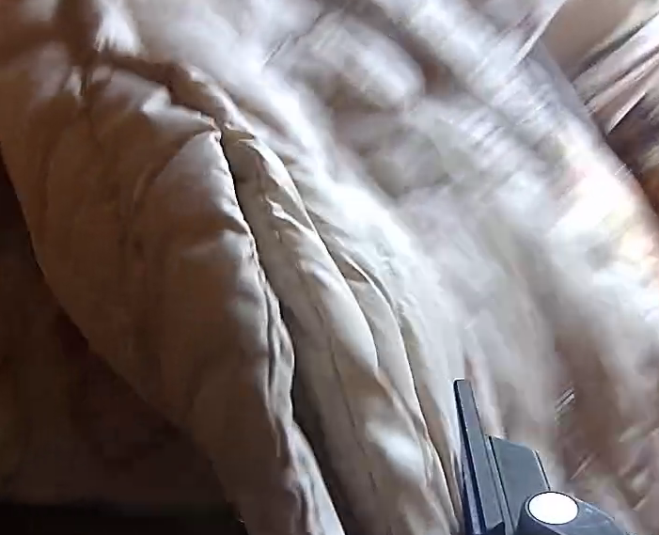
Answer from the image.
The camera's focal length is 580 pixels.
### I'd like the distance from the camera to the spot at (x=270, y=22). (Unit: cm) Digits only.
25.9

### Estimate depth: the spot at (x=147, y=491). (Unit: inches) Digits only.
5.2

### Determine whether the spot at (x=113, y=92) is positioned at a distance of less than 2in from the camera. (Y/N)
N

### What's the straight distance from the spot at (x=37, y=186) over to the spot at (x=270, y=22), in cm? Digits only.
16.9

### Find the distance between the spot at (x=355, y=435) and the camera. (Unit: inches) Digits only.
3.9

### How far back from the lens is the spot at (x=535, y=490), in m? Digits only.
0.084

